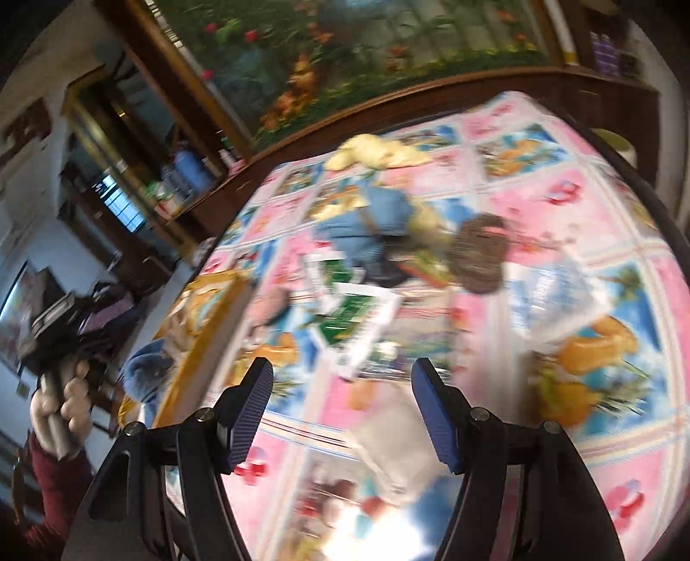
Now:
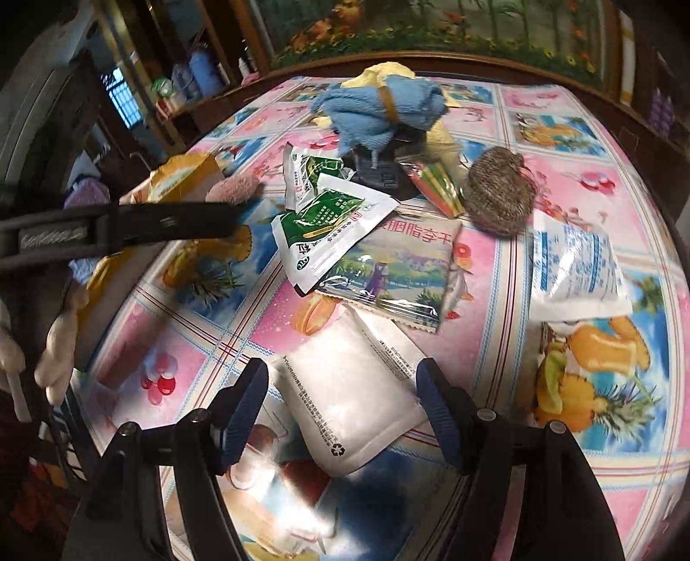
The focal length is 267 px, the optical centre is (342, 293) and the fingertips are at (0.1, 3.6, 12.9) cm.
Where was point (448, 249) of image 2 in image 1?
[446, 320]
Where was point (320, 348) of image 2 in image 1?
[374, 418]
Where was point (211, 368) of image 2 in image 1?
[294, 450]
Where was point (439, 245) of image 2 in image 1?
[438, 319]
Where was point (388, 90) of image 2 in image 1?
[367, 213]
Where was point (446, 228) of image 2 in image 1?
[441, 302]
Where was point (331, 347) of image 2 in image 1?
[380, 417]
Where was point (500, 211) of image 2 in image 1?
[478, 277]
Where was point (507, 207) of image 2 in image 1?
[483, 272]
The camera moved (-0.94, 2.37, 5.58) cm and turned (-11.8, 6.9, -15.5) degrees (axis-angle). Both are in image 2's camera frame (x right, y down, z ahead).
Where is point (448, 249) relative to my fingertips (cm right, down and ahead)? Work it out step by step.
Same point in image 1: (446, 320)
Lens distortion: small
Corrected for the turn = (446, 320) rotated by (11.8, -6.9, 15.5) degrees = (407, 287)
Parallax in x = 407 - 448 = -41 px
Pixels from centre = 407 - 342 = 65 px
Depth = (focal length · move right - pixels from centre · move ahead) / parallax = (267 · (-0.94) - 65 · 5.58) / (-41) = (-250.98 - 362.7) / (-41) = -613.68 / (-41) = 15.0 cm
Right of the camera ≈ 6.4 cm
Down from the camera ≈ -2.6 cm
Offset = (right, down, depth) - fingertips = (6.4, -2.6, 15.0) - (0.1, 3.6, 12.9) = (6.3, -6.2, 2.1) cm
Would closing now pinch that exact spot? no
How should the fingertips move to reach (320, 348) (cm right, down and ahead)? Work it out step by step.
Same point in image 1: (374, 418)
Lens distortion: small
Corrected for the turn = (374, 418) rotated by (11.8, -6.9, 15.5) degrees = (316, 356)
Parallax in y = 356 - 348 = 8 px, too small to triangulate
Depth by eye ≈ 13.2 cm
Right of the camera = (x - centre x) · depth / focal length = (320 - 342) · 13.2 / 267 = -1.1 cm
Down from the camera = (y - centre y) · depth / focal length = (348 - 293) · 13.2 / 267 = 2.7 cm
Offset = (right, down, depth) - fingertips = (-1.1, 2.7, 13.2) - (0.1, 3.6, 12.9) = (-1.2, -0.9, 0.3) cm
Would closing now pinch that exact spot? yes
